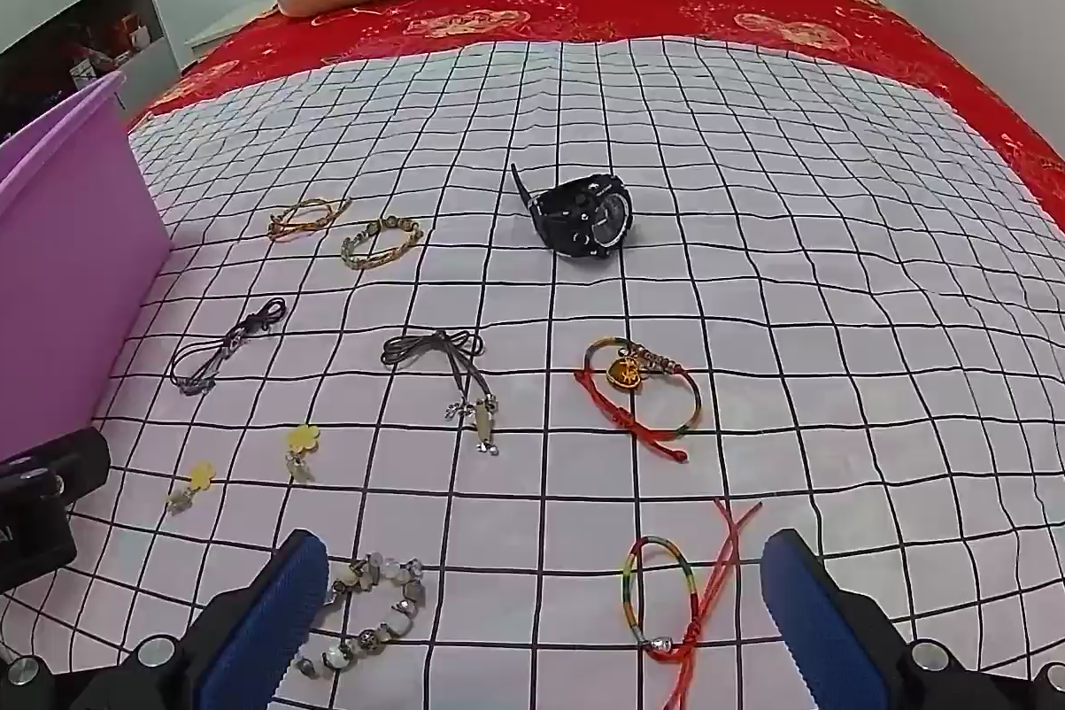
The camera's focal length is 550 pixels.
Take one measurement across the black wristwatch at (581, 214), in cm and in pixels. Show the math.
Real span ≈ 7.5 cm
Endpoints: (527, 209), (632, 219)
Apparent span = √((632 - 527)² + (219 - 209)²) = 105 px
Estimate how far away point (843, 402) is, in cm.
29.2
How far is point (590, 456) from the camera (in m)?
0.284
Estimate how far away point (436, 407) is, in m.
0.305
